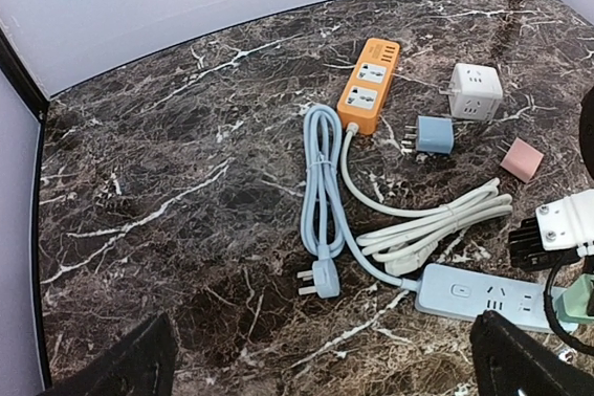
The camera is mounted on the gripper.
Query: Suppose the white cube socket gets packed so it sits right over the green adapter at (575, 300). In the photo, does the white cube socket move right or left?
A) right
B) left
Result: A)
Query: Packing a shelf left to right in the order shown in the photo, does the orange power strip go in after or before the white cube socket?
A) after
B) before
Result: B)
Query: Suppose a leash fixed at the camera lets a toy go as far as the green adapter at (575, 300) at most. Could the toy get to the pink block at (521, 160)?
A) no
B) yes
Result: A)
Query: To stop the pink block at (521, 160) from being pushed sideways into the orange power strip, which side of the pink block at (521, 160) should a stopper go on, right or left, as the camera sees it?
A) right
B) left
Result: B)
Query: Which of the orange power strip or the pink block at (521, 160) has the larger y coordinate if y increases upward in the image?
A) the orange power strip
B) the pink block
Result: A)
